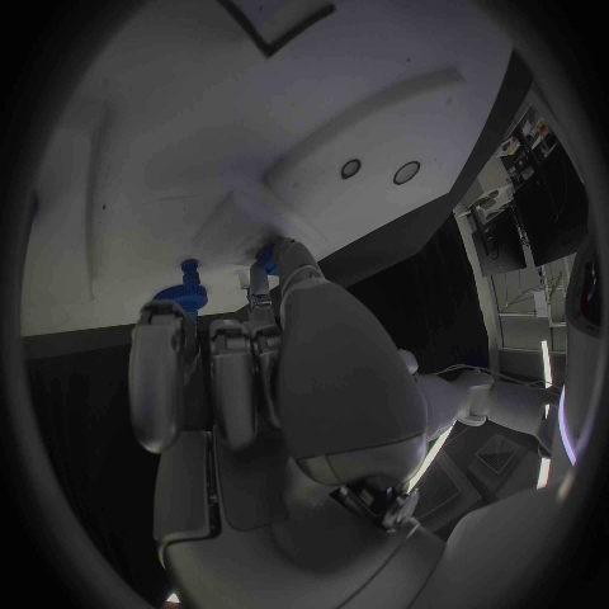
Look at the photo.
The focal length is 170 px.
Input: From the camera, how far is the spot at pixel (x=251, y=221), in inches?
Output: 3.9 in
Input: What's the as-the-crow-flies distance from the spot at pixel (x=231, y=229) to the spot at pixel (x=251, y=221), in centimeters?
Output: 1.3 cm
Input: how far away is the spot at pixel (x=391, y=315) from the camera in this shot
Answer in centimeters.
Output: 115.7 cm
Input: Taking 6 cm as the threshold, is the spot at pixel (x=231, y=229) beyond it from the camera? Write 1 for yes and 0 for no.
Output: 1
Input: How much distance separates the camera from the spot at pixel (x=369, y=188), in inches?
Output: 4.2 in
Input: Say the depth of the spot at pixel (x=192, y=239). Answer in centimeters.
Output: 9.7 cm
